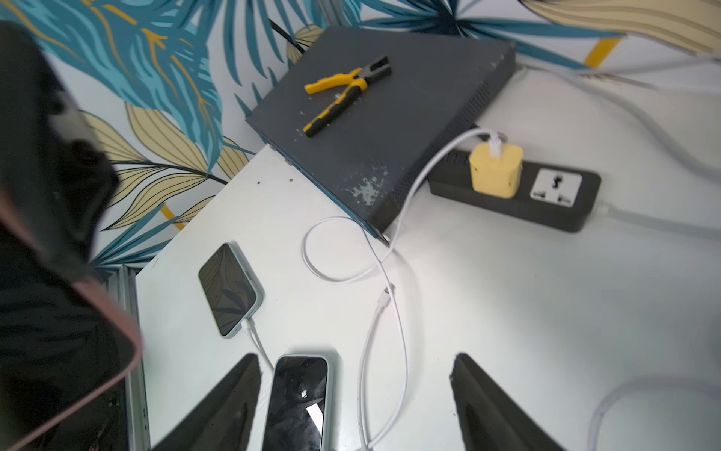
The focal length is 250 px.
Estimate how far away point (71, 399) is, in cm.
9.4
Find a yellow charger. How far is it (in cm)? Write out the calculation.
Location: (495, 171)
Opposite edges: (490, 195), (499, 140)
Size in the image = √((499 - 490)² + (195 - 140)²) = 56 px
Physical size ≈ 5.6 cm
Distance from the camera = focal length · physical size / size in the image = 250 · 5.6 / 56 = 25.0 cm
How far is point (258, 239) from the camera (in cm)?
43.0
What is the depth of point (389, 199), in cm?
31.1
